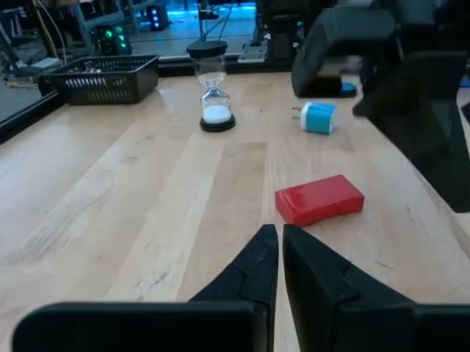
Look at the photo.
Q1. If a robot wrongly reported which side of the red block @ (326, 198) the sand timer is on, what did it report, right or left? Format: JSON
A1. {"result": "right"}

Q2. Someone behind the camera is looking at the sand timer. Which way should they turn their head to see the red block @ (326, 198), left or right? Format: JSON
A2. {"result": "right"}

